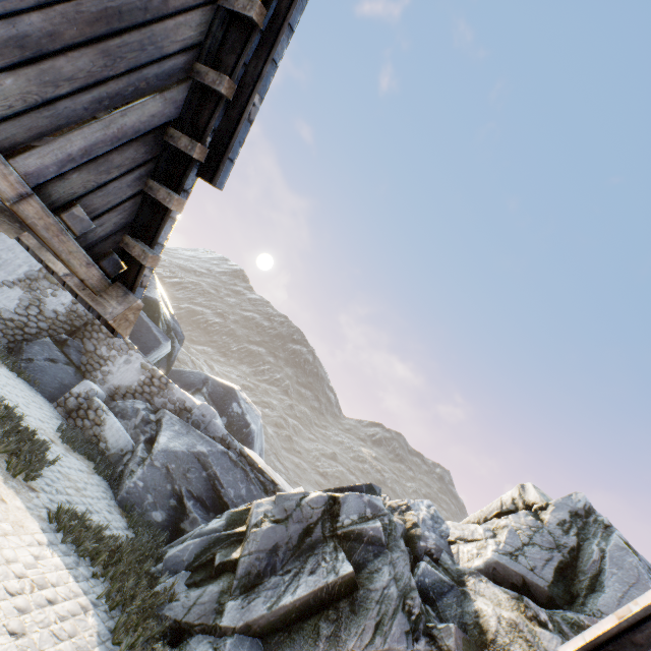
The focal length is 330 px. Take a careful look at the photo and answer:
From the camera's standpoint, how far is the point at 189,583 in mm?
6375

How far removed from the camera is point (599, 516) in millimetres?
7043

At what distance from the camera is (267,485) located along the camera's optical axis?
35.0 feet

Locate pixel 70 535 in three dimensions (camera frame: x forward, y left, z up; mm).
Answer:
(5504, 4309, -3552)

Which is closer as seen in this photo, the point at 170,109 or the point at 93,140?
the point at 93,140

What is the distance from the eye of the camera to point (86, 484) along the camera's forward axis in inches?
312

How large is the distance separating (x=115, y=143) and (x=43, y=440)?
327 inches

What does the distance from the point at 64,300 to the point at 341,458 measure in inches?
2639

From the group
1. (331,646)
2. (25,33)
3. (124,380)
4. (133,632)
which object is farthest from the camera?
(124,380)

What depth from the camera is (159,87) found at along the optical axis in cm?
192

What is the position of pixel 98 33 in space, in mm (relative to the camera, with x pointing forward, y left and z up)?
(1582, 1105, 1421)

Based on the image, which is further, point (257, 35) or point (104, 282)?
point (104, 282)

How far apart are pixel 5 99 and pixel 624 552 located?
1001cm

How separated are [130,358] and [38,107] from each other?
12630mm

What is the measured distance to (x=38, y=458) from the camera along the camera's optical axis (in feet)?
21.7

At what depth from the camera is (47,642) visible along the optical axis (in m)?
3.83

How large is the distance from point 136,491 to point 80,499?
1.71 m

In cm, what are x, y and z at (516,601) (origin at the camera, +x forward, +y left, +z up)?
(555, -325, -471)

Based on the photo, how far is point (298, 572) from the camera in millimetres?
6164

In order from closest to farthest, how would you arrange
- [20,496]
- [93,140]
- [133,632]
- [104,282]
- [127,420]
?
[93,140] → [104,282] → [133,632] → [20,496] → [127,420]

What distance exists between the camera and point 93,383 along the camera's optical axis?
11172 mm

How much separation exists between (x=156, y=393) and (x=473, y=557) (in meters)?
10.8

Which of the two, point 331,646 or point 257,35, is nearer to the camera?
point 257,35
